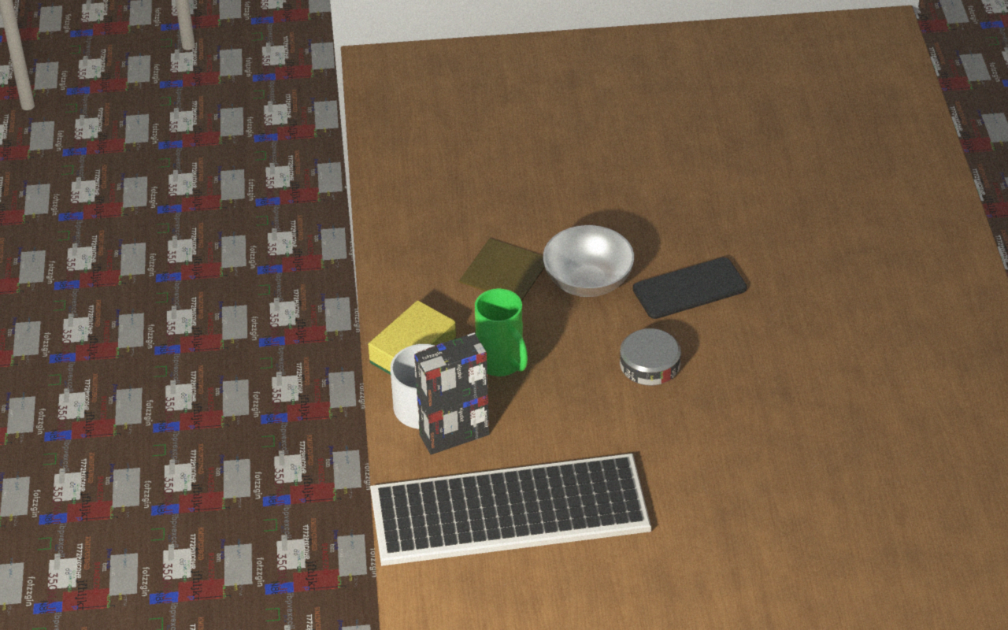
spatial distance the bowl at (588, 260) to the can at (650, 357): 0.8 ft.
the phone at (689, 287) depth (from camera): 11.0 ft.
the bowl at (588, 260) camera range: 11.2 ft.
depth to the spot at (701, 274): 11.1 ft.
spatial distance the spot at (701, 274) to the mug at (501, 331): 1.2 ft.
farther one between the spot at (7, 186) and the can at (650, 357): The spot at (7, 186).
